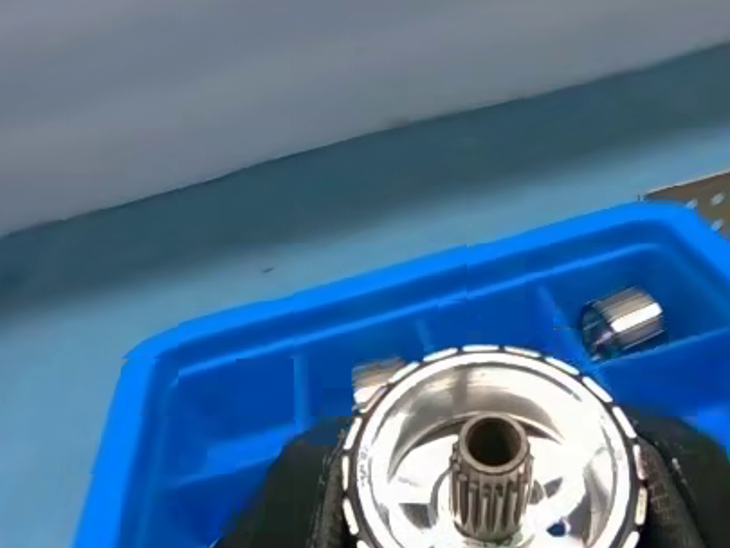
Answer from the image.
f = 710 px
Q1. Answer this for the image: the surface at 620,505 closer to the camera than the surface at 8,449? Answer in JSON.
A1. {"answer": true}

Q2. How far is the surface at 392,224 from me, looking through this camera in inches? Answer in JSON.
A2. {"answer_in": 18.9}

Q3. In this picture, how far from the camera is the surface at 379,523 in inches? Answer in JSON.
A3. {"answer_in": 3.1}

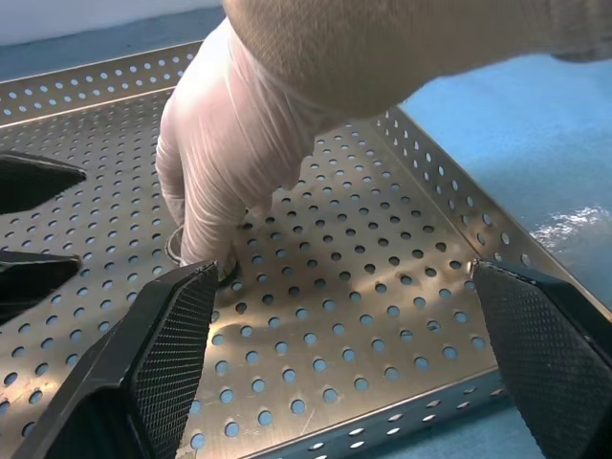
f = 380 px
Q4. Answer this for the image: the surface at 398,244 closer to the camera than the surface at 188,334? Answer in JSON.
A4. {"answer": false}

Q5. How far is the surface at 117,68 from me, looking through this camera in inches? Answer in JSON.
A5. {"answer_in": 14.3}

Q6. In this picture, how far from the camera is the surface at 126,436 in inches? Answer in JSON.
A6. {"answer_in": 2.3}

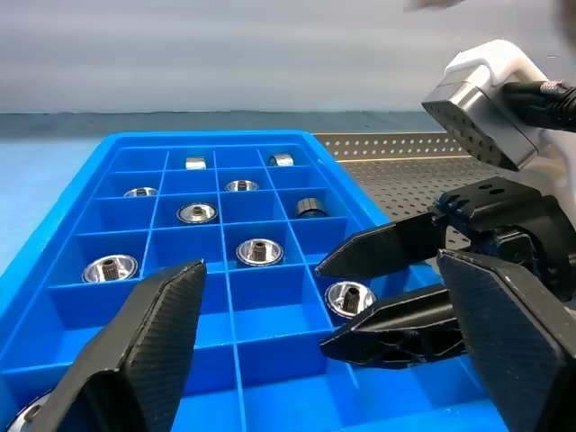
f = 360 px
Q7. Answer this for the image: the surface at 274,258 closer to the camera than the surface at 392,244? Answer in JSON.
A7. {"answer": false}

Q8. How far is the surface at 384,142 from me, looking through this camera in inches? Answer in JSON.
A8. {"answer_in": 20.4}

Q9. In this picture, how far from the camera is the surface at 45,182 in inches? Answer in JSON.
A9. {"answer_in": 15.2}

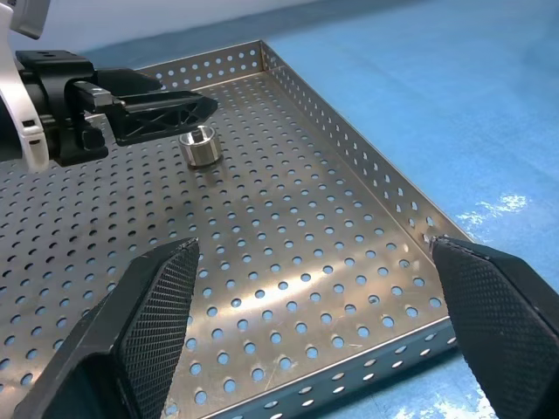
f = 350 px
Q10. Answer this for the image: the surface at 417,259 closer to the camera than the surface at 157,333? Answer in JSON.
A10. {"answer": false}

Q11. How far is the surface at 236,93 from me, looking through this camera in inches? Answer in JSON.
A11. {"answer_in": 16.1}

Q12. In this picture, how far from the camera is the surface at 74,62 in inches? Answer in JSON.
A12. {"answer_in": 7.9}

